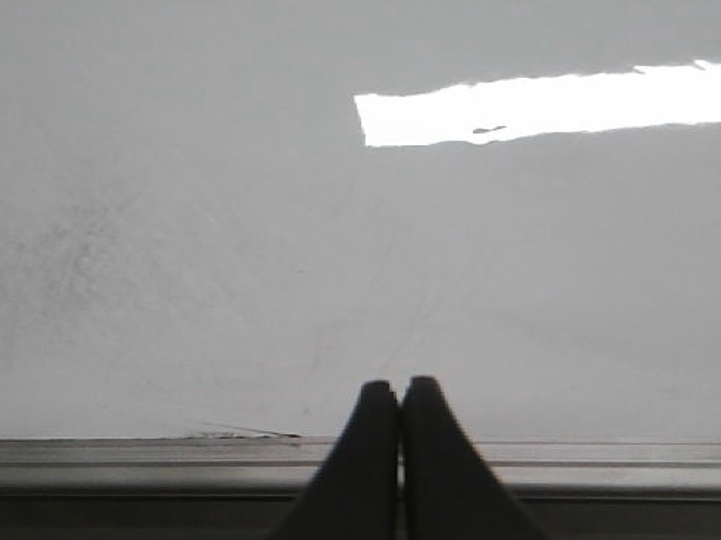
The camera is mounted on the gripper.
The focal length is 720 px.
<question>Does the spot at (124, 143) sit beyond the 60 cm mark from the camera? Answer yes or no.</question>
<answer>No.</answer>
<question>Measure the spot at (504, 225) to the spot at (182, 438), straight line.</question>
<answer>16.0 cm.</answer>
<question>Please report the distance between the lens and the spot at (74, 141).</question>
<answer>36.0 cm.</answer>
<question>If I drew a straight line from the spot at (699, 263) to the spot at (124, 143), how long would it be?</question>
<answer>26.5 cm.</answer>
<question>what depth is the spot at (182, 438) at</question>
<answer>30.6 cm.</answer>
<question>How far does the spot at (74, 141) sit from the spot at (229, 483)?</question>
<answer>18.5 cm.</answer>
